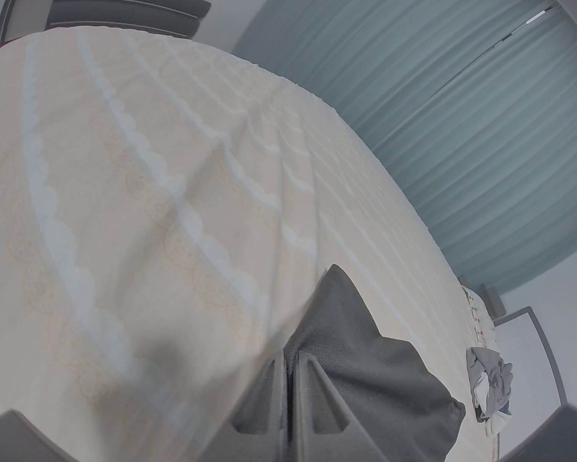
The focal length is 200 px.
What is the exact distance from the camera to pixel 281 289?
138 millimetres

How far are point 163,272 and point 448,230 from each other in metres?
1.776

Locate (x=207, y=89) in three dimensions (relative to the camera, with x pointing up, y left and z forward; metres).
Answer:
(0.193, 0.108, 0.231)

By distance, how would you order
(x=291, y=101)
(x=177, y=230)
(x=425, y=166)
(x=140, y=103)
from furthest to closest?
(x=425, y=166)
(x=291, y=101)
(x=140, y=103)
(x=177, y=230)

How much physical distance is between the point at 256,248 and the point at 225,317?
0.185 feet

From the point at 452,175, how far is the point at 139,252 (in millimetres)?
1706

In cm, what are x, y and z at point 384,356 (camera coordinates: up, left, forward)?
(-11.3, -9.0, 15.1)

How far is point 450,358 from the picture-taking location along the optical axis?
312mm

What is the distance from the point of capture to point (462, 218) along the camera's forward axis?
121.9cm

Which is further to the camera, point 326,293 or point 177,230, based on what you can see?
point 326,293

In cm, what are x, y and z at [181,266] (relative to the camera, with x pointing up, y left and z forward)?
(-1.9, 6.1, 10.4)

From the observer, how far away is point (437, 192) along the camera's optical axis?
1262mm

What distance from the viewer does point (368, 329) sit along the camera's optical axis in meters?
0.163

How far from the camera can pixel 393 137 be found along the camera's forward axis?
129.5 centimetres

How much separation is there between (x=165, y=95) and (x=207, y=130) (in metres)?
0.070

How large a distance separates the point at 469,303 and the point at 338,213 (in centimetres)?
142.5

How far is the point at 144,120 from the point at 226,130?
84 mm

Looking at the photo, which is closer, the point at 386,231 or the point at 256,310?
the point at 256,310

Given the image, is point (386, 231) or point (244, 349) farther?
point (386, 231)

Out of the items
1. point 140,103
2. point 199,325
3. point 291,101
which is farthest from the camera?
point 291,101

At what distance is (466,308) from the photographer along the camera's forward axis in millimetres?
829

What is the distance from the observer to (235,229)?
144 mm

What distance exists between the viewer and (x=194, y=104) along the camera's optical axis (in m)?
0.191
